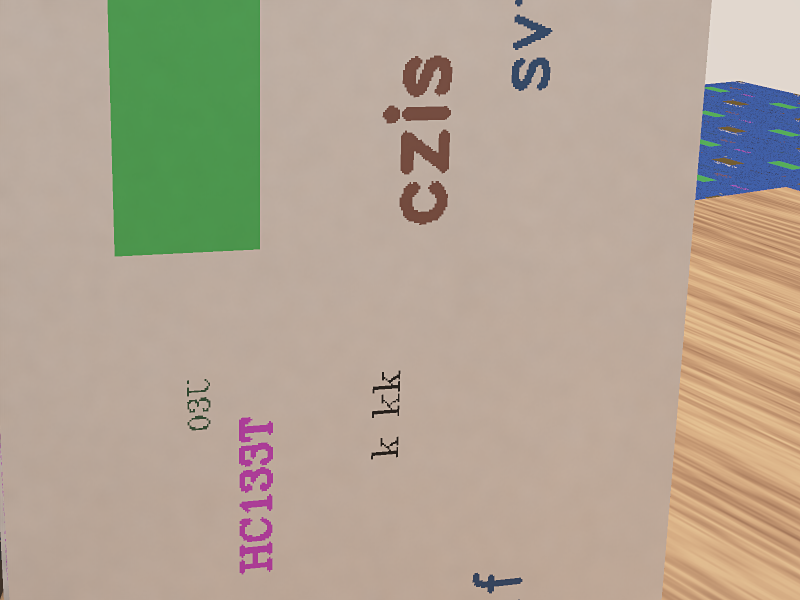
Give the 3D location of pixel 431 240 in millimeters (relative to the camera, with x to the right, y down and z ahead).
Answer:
(6, -12, 329)

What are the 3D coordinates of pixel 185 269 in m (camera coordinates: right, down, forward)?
(-0.042, -0.006, 0.317)

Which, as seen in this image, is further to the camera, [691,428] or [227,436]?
[691,428]

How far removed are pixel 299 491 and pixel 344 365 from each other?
29 millimetres

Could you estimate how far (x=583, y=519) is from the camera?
359mm

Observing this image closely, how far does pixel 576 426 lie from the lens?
0.351 meters

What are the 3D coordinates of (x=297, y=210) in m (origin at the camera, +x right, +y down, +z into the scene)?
(-0.020, -0.018, 0.320)

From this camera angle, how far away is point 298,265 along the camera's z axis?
0.323m

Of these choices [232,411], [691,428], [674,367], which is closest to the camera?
[232,411]

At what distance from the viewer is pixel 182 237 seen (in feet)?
1.033

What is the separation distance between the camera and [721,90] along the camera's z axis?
5959 mm

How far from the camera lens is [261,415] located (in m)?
0.331

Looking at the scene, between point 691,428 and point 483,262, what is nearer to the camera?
point 483,262

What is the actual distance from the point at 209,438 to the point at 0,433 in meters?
0.041

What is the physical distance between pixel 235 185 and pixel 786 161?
4.684m

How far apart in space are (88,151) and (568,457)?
12.4cm

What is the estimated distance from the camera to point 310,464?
33.7 centimetres

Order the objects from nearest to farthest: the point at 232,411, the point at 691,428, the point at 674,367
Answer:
1. the point at 232,411
2. the point at 674,367
3. the point at 691,428

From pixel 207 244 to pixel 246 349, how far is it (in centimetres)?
2.4

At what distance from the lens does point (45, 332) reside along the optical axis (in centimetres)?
31.3

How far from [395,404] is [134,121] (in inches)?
3.19

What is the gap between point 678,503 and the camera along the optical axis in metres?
0.527
